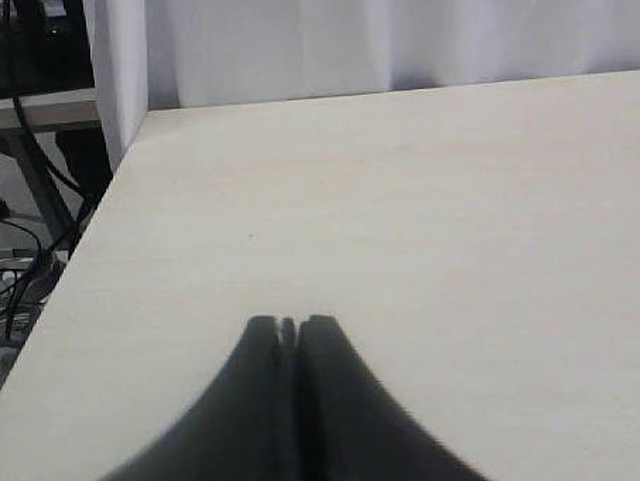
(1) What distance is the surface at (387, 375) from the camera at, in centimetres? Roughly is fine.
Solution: Approx. 38 centimetres.
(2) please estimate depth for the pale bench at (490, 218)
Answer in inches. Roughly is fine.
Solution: Approx. 19 inches.
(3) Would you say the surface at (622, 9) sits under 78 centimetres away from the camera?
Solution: Yes.
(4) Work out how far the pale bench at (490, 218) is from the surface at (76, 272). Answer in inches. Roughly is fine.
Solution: Approx. 11 inches.
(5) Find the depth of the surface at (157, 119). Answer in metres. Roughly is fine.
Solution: Approx. 0.68 metres.
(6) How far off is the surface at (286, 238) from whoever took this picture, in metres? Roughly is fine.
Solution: Approx. 0.49 metres.
